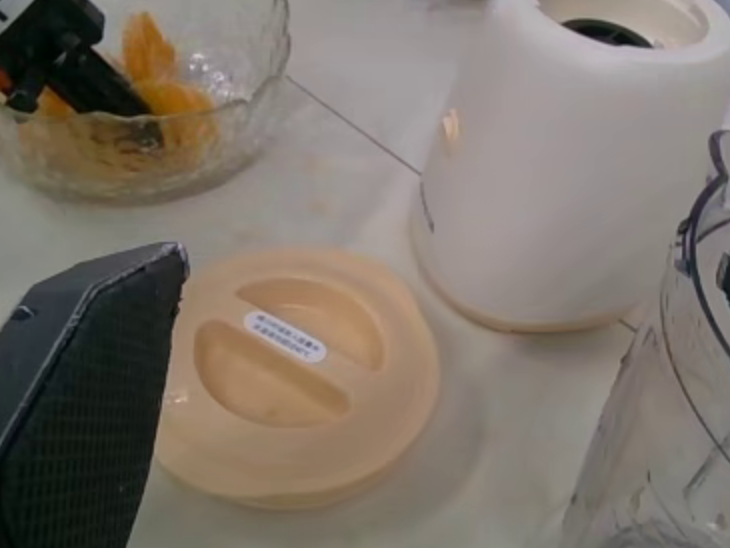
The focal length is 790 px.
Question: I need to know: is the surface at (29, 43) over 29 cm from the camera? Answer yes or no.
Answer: Yes

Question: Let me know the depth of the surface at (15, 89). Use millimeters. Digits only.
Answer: 371

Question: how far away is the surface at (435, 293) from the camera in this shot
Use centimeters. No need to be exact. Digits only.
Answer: 40

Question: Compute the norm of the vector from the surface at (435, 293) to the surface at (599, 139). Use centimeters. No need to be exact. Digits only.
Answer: 12

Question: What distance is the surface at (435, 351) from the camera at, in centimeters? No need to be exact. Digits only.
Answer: 35

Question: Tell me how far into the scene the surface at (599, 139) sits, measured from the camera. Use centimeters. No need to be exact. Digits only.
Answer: 31

